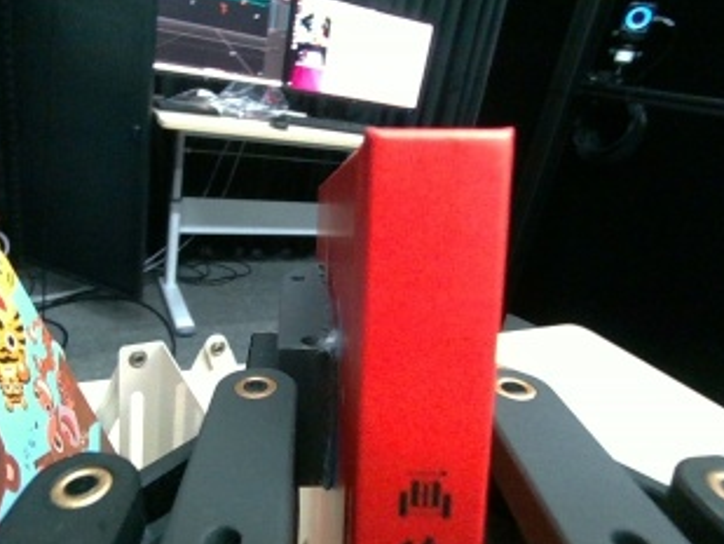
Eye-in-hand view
What depth would a depth sensor at the camera report for the spot at pixel column 216, row 280? Answer: approximately 228 centimeters
What's the range from the camera to the spot at pixel column 556, row 64? Answer: approximately 170 centimeters
From the camera's point of view, is the spot at pixel column 434, row 102 or the spot at pixel column 104, row 252 farther away? Answer: the spot at pixel column 434, row 102
what is distance of the spot at pixel column 692, row 369 to the camera Answer: approximately 149 centimeters
What distance separates the spot at pixel column 97, row 193 from the camera? Answer: approximately 160 centimeters
Work out how far the spot at pixel column 97, row 193 is from the spot at pixel column 434, row 102. Answer: approximately 179 centimeters
In three-dimensional space, how far apart are the spot at pixel column 657, row 125 and the spot at pixel column 556, row 64? Answer: approximately 36 centimeters
